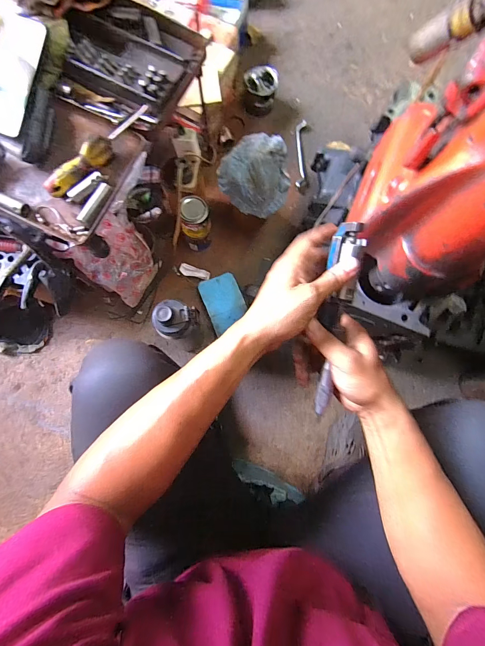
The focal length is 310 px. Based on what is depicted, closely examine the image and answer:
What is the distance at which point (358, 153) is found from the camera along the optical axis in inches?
22.81

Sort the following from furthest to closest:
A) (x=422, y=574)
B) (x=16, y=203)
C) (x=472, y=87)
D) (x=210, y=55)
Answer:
(x=210, y=55)
(x=16, y=203)
(x=422, y=574)
(x=472, y=87)

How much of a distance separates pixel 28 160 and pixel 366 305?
1.905 ft

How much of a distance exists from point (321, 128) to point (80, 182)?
0.764 meters

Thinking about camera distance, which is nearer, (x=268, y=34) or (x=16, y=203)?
(x=16, y=203)

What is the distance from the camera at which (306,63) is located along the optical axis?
3.184 ft

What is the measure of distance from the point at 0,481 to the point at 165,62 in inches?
37.12

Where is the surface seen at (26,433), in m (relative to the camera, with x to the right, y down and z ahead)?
(-0.532, 0.272, 0.752)

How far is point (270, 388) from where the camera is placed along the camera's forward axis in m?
0.782

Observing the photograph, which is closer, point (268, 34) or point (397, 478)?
point (397, 478)

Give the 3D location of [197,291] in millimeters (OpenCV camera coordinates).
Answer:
(-119, -84, 810)

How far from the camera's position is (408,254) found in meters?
0.368

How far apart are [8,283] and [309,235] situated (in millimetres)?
650

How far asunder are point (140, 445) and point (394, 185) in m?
0.430

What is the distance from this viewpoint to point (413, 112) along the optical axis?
1.397ft

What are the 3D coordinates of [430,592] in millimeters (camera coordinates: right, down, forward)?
(192, 275, 312)

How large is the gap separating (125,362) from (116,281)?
0.414 metres

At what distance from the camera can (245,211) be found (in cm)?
71.2

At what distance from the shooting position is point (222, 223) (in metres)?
0.829

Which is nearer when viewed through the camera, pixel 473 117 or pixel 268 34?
pixel 473 117

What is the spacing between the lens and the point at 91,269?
2.299 ft

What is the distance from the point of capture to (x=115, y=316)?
0.797m

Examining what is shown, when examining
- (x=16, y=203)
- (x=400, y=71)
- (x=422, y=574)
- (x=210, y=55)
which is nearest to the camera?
(x=422, y=574)
